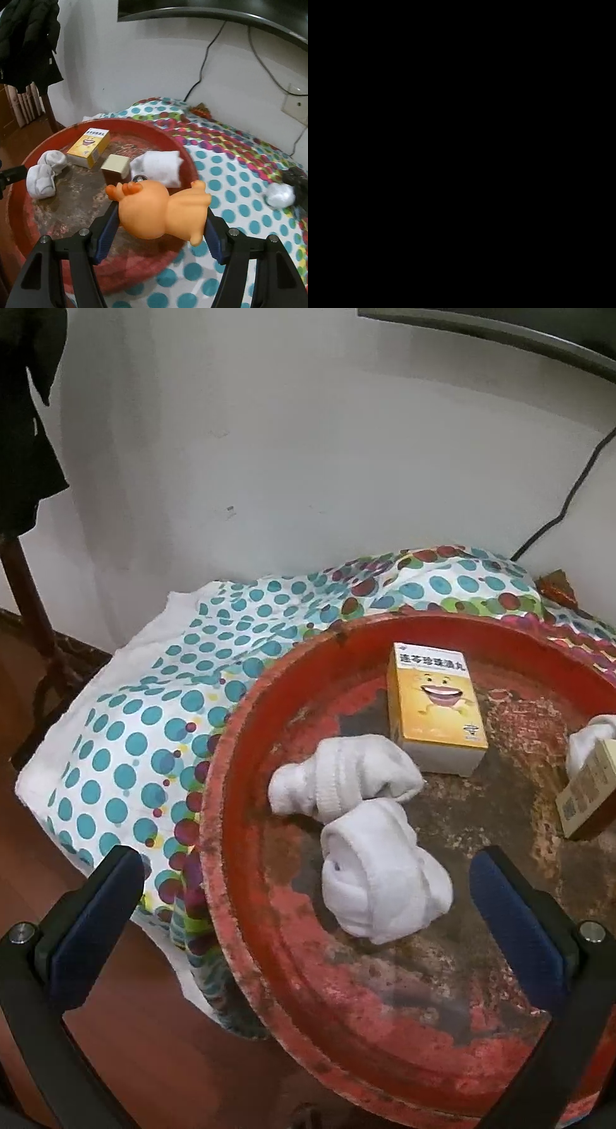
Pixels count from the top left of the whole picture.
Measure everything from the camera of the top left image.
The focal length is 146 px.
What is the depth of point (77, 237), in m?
0.07
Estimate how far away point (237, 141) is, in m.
0.34
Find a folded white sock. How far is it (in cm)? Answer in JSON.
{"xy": [159, 166], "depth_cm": 19.7}
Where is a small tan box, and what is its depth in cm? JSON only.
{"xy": [116, 166], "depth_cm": 17.0}
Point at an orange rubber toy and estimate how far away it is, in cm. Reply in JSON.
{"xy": [163, 213], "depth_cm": 9.7}
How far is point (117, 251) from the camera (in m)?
0.15
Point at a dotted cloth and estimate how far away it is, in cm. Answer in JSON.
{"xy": [232, 171], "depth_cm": 26.0}
